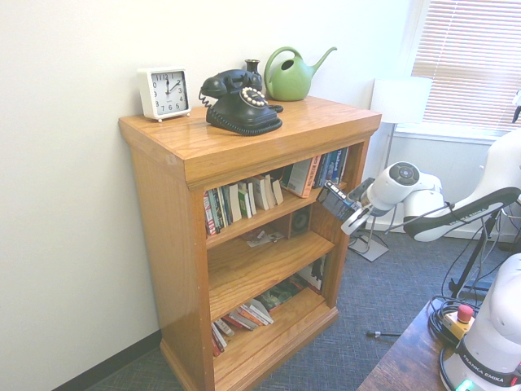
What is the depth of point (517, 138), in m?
0.61
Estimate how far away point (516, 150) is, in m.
0.61
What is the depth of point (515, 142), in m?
0.61
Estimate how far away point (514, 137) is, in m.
0.62
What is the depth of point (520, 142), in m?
0.60
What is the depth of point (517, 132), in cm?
62.4
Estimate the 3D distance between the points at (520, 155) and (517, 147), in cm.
1.7
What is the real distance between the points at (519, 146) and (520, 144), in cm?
0.3
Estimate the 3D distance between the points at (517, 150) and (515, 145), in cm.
1.1
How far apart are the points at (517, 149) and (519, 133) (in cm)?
3.5
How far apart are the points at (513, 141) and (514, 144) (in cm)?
0.9
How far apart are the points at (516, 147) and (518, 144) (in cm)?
0.5
